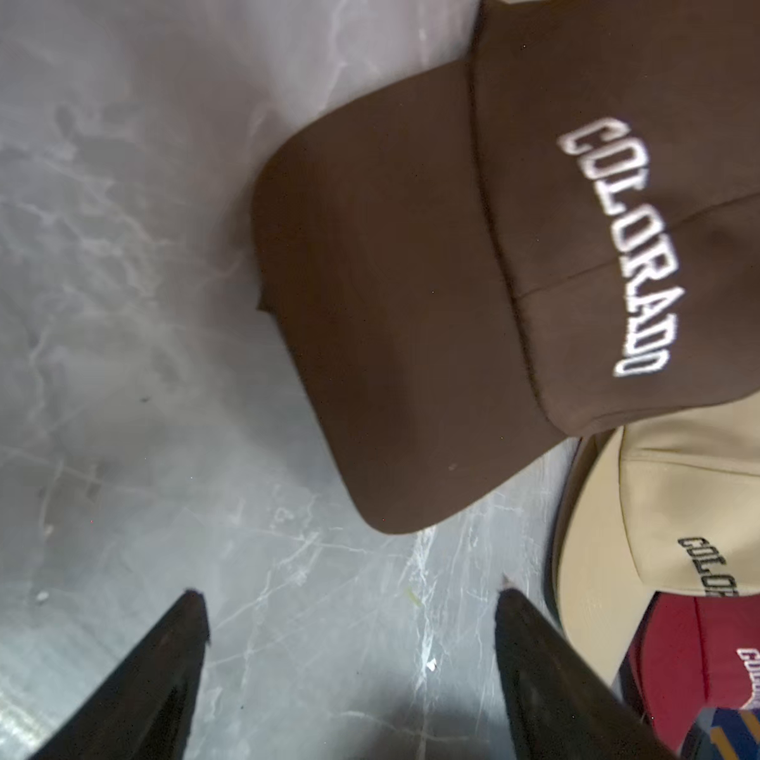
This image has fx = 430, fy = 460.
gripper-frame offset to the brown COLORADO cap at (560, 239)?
right: 62 mm, up: 64 mm, forward: 69 mm

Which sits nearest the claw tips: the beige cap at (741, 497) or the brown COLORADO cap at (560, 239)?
brown COLORADO cap

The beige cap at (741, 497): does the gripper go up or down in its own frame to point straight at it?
down

